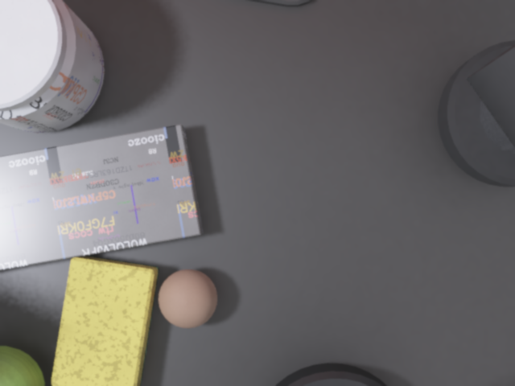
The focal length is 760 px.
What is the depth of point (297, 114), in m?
0.538
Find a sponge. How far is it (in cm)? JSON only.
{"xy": [105, 322], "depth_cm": 50.6}
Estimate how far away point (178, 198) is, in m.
0.511
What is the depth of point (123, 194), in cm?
51.1
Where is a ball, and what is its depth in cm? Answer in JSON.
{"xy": [187, 298], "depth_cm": 49.6}
